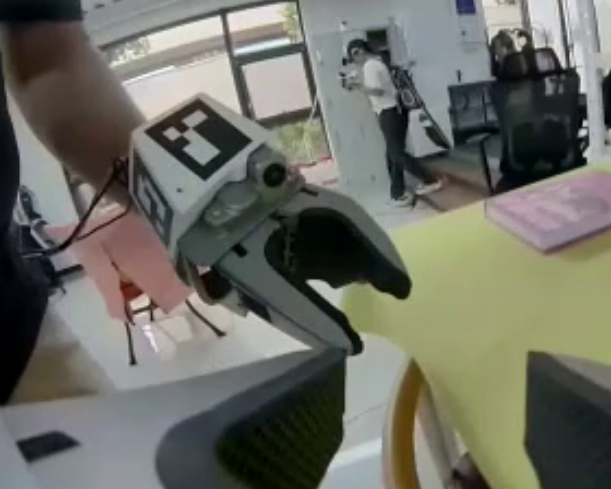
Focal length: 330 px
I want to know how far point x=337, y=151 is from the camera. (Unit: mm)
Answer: about 3526 millimetres
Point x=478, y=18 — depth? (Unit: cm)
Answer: about 320.8 centimetres
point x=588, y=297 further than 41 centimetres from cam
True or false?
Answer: false
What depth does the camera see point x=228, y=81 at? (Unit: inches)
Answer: about 152.5 inches
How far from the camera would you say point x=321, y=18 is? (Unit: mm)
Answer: about 3370 millimetres
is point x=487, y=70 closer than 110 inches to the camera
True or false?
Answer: false
